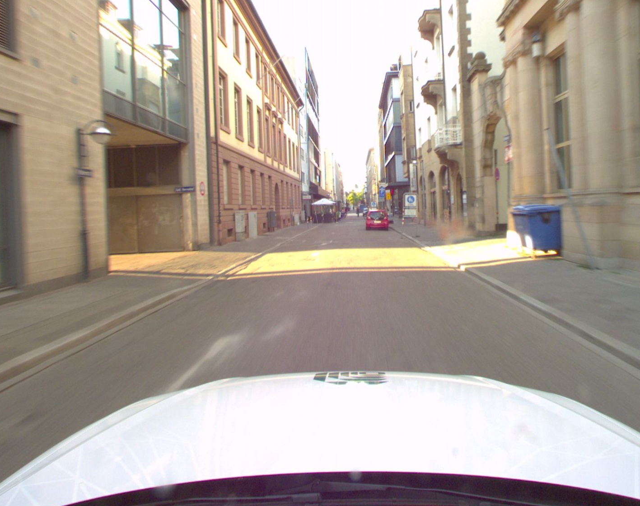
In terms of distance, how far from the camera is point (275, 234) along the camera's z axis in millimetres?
28996

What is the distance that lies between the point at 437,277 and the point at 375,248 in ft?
24.3

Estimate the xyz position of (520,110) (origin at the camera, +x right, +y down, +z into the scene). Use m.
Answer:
(5.98, -4.17, 12.34)

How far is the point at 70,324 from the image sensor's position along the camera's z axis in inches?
266

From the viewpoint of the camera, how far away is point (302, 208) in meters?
50.4

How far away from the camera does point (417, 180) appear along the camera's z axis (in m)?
34.7

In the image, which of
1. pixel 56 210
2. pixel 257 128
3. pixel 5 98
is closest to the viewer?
pixel 5 98

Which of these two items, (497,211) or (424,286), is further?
(497,211)

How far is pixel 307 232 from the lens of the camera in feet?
104

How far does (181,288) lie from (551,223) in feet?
29.4

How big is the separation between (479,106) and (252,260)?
11.5 m

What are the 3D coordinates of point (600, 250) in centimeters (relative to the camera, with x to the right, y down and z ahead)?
(571, -6, 861)

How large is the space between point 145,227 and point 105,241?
266 inches

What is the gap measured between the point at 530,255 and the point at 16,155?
11.9 metres

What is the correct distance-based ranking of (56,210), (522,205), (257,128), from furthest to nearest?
(257,128) → (522,205) → (56,210)

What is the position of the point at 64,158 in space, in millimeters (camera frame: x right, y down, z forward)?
(-5481, -2042, 9639)

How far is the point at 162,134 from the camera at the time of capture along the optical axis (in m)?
14.9

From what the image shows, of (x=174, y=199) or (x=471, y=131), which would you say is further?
(x=471, y=131)

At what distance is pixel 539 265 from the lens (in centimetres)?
984

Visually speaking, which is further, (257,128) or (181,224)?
(257,128)

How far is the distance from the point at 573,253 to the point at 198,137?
14.2m

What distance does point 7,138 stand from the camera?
835 cm

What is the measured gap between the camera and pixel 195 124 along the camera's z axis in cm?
1732
